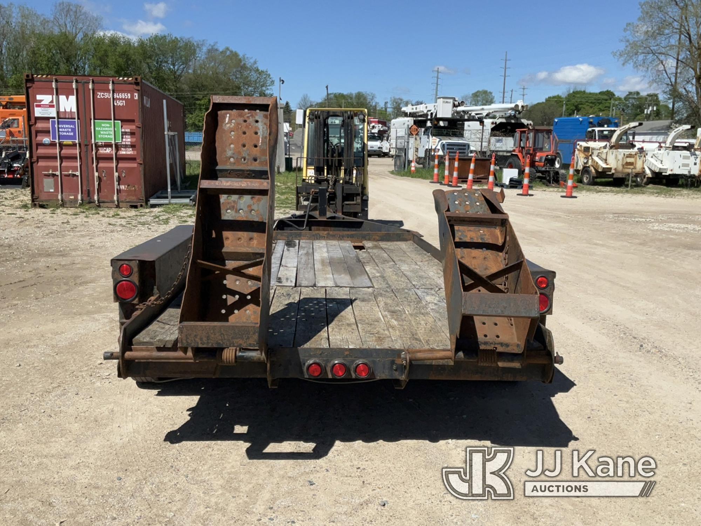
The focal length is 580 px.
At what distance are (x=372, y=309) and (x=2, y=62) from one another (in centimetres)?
7165

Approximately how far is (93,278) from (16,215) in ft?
23.2

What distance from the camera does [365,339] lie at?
135 inches

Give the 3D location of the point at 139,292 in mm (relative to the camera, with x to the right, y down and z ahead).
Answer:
(-1337, 190, 3682)

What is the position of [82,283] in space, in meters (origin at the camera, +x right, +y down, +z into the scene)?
(-3.39, 0.26, 7.36)

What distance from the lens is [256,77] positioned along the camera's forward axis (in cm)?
7506

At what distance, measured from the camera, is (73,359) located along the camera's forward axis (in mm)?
4816

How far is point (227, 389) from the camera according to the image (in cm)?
436

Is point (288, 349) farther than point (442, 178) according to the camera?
No

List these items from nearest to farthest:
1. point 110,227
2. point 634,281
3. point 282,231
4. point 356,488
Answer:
point 356,488 < point 282,231 < point 634,281 < point 110,227

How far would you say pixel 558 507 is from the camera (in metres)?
3.05

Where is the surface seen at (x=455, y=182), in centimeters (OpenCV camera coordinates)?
(400, -309, 2219)

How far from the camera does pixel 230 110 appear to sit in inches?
143

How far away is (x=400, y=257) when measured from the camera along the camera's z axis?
5.93m

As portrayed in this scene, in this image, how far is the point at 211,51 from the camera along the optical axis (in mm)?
73562

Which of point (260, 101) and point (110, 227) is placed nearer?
point (260, 101)

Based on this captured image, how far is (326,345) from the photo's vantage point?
331 centimetres

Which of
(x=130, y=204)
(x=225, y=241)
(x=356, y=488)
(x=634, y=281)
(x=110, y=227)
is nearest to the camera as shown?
(x=356, y=488)

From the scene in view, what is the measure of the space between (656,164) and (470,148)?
9863 mm

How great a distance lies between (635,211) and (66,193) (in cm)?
1536

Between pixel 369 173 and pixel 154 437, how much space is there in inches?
1074

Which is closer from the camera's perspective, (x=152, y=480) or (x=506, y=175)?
(x=152, y=480)

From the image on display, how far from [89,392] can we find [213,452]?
132cm
